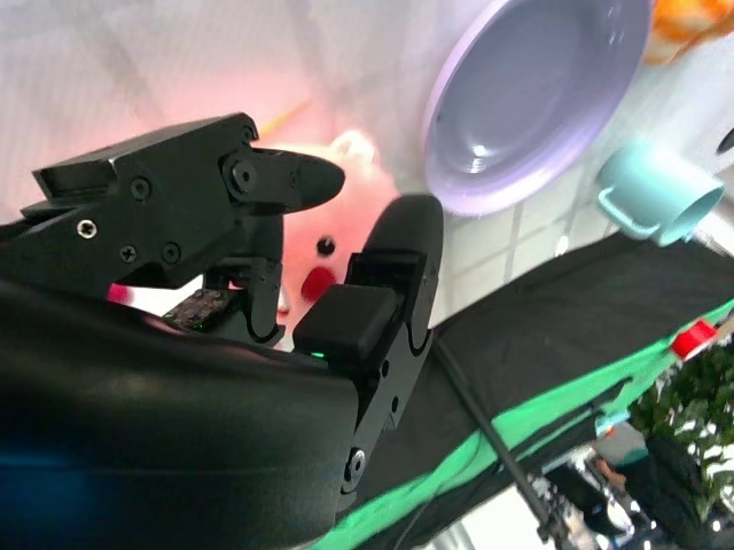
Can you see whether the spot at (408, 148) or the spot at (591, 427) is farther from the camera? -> spot at (591, 427)
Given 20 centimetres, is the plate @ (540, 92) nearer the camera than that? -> no
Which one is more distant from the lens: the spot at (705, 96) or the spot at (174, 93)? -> spot at (705, 96)
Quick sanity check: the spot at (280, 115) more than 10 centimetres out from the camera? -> yes
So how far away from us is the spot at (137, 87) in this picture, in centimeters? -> 21.1
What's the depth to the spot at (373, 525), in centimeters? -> 78.3
